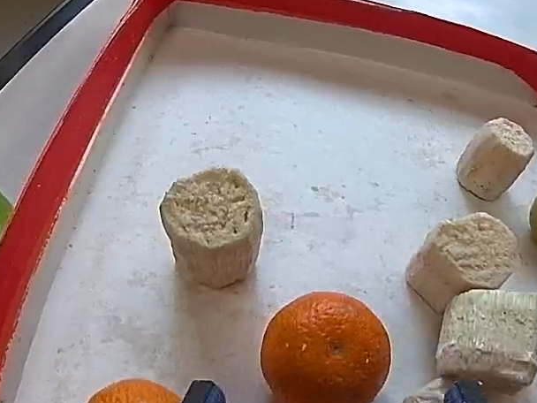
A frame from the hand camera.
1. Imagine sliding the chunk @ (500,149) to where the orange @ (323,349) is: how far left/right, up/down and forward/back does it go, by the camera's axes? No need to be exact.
Left by 7 cm; down by 6 cm; back by 6 cm.
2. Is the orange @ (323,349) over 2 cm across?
Yes.
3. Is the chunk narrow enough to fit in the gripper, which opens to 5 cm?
Yes.
